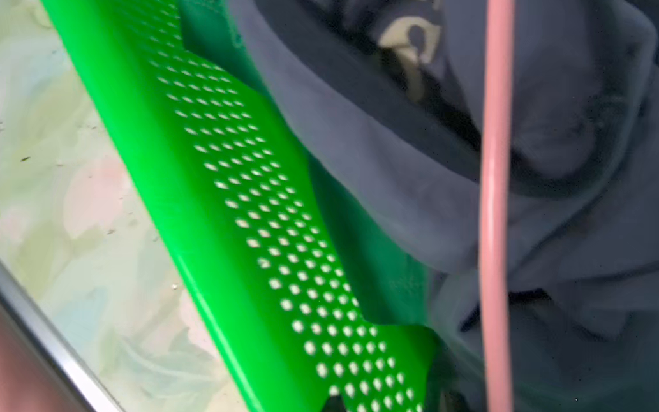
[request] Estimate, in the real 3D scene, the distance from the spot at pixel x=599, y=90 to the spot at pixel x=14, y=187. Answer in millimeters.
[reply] Somewhere around 290 millimeters.
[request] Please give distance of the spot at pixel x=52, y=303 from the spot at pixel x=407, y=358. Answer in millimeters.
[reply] Just about 188 millimeters.
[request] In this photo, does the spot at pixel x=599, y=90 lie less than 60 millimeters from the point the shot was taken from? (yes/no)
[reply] No
